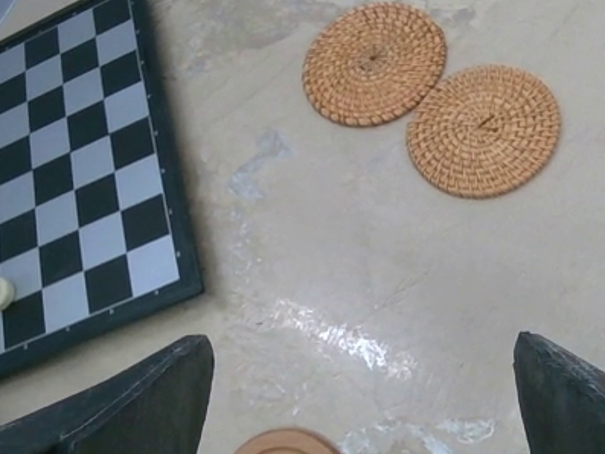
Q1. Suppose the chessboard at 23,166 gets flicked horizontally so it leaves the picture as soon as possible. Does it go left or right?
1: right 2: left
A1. 2

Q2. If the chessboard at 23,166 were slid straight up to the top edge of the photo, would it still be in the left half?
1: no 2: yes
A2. 2

